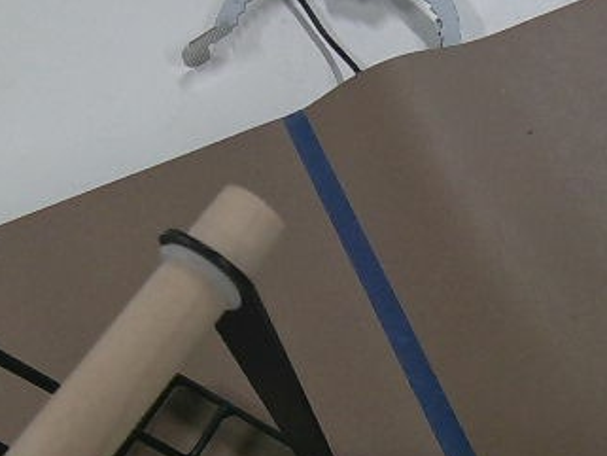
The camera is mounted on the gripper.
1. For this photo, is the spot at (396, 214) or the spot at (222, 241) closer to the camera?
The spot at (222, 241) is in front.
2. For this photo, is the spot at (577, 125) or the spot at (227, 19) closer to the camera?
The spot at (577, 125) is in front.
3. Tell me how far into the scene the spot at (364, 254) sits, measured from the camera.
Its depth is about 13.6 inches.
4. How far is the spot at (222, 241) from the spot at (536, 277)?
My estimate is 8.4 inches.
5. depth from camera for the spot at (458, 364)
It's 12.6 inches away.
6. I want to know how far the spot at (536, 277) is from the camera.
About 13.1 inches.
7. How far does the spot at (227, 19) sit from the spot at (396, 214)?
9.0 inches or so.
